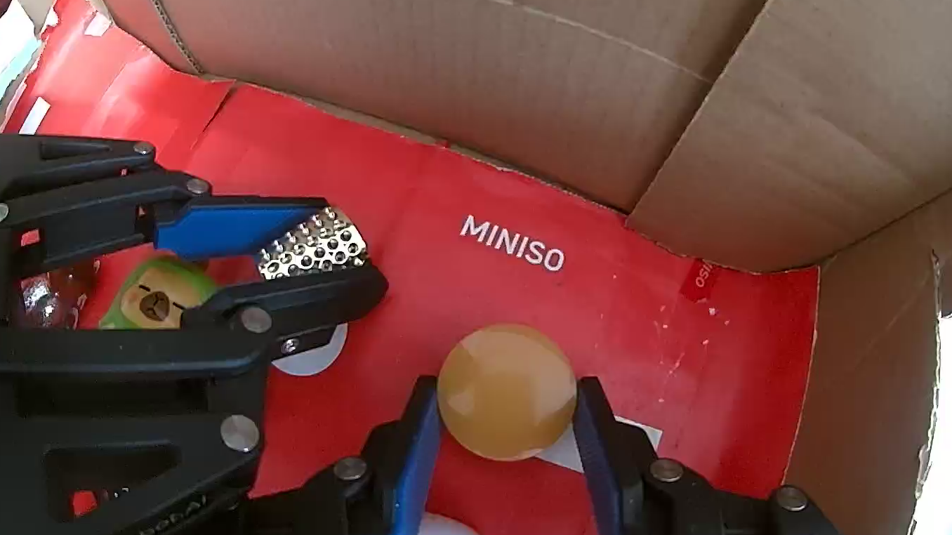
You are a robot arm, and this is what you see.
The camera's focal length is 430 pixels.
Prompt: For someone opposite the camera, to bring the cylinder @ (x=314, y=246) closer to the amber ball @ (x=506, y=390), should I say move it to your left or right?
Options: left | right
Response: left

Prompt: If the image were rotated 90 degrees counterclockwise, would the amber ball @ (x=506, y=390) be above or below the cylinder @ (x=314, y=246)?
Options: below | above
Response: above

